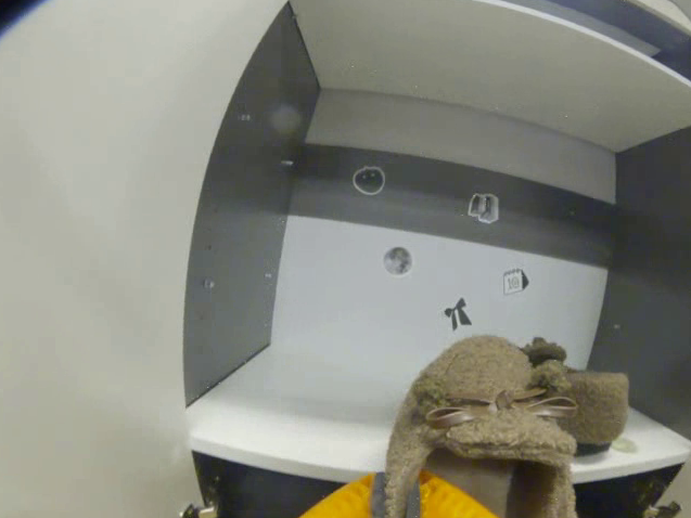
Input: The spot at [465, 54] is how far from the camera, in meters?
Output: 0.321 m
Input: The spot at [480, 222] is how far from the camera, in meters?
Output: 0.453 m
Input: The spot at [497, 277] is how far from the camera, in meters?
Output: 0.445 m
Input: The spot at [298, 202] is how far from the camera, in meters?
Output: 0.488 m
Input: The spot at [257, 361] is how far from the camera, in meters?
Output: 0.418 m
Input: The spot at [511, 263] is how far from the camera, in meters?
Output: 0.444 m
